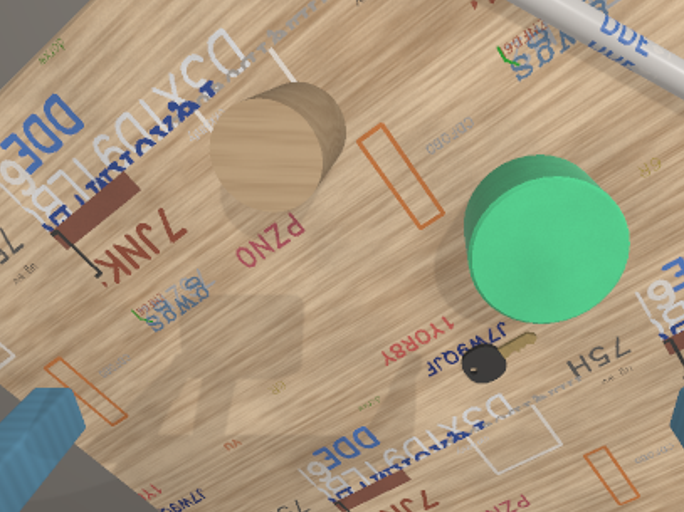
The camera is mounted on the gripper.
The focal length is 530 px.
<question>Compute the depth of the surface at (96,0) in camera coordinates.</question>
<answer>roughly 0.209 m</answer>
<question>Need the farther of the key at (493,358) and the cylinder at (543,240) from the camera.</question>
<answer>the key</answer>
<question>Determine whether the surface at (447,390) or the pen at (587,24) is closer to the camera.</question>
<answer>the pen at (587,24)</answer>
<question>Checking: how far is the key at (493,358) from the cylinder at (543,240)?</question>
<answer>roughly 0.080 m</answer>
<question>Can you tell how far the surface at (61,200) is from the camera?</question>
<answer>roughly 0.244 m</answer>
<question>I'd like to know the distance between the pen at (587,24) and the surface at (133,56).</question>
<answer>roughly 0.164 m</answer>
<question>Report the depth value at the surface at (343,314).</question>
<answer>roughly 0.244 m</answer>
